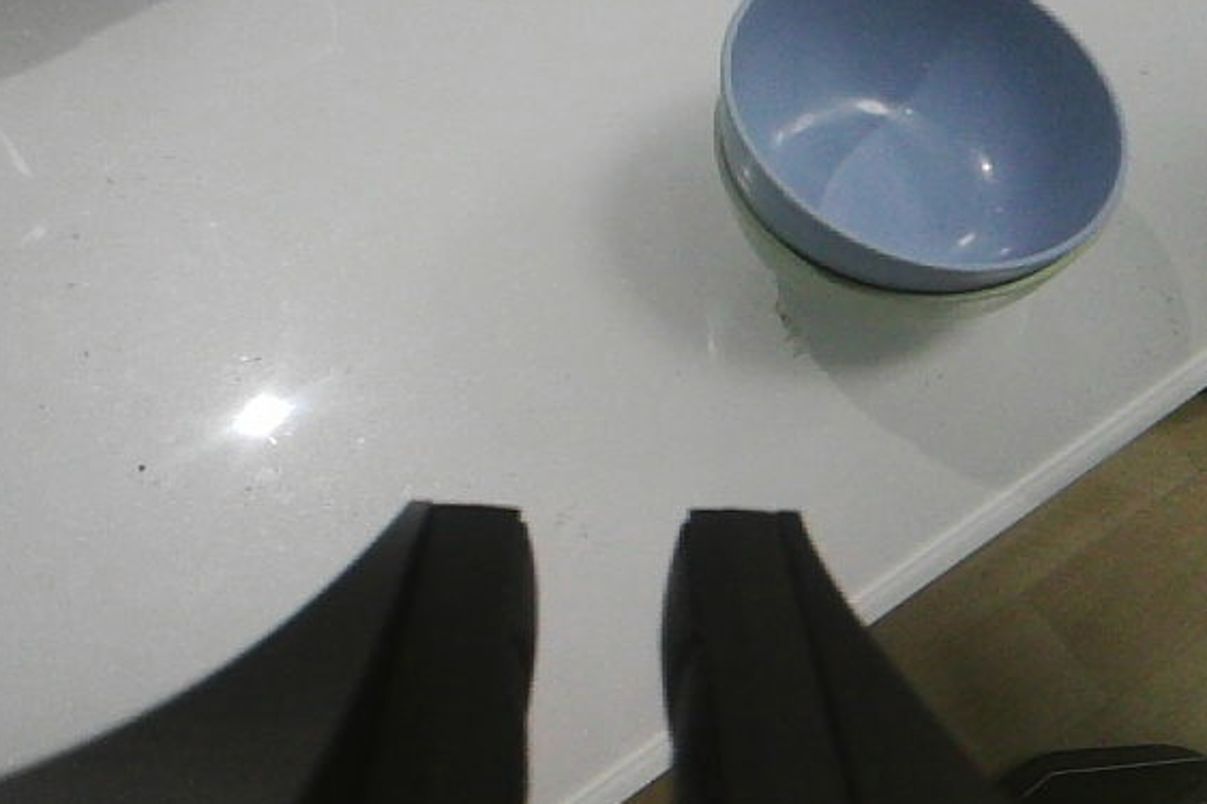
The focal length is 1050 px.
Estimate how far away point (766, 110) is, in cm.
37.8
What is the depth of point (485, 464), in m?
0.366
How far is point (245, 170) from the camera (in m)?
0.432
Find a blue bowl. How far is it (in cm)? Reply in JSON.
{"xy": [920, 129], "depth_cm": 39.7}
